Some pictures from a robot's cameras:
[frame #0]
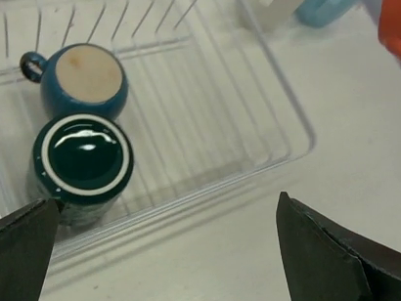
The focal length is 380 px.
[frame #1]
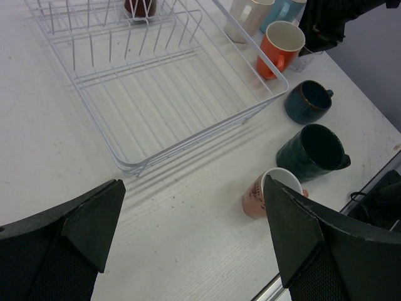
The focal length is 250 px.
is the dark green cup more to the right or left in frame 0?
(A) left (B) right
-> (A) left
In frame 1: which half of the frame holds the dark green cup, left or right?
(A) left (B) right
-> (B) right
